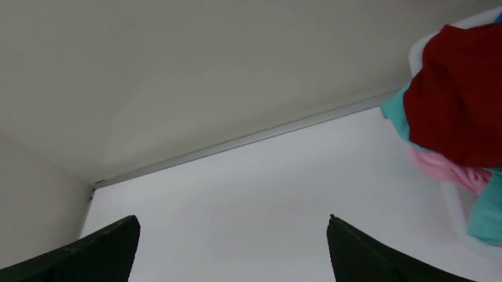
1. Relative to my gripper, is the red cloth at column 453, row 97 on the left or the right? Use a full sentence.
The side of the gripper that the red cloth at column 453, row 97 is on is the right.
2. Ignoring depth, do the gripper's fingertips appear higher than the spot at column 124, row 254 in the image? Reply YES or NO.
YES.
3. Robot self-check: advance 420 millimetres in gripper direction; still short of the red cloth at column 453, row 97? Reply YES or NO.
NO
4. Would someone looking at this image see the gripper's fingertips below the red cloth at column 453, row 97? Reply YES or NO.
YES.
